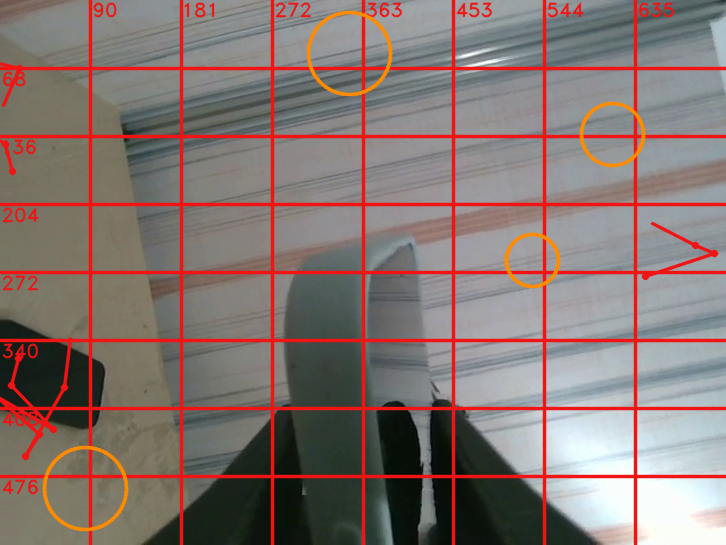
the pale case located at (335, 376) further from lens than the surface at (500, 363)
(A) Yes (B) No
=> B
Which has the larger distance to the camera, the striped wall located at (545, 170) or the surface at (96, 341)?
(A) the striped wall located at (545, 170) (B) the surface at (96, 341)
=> A
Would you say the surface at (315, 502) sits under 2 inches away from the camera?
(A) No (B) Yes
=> A
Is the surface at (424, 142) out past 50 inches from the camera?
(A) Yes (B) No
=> B
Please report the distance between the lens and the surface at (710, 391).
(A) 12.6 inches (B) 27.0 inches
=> B
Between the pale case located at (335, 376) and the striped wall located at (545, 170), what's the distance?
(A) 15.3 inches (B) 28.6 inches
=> B
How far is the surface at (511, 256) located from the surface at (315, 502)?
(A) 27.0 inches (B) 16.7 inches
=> A
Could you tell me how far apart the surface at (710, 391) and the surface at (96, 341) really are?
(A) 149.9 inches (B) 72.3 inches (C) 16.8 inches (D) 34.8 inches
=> D
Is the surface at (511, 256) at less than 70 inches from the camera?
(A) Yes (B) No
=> A
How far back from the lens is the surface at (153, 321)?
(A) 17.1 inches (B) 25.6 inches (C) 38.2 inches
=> B
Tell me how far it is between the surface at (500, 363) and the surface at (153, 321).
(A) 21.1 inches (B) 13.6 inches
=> A
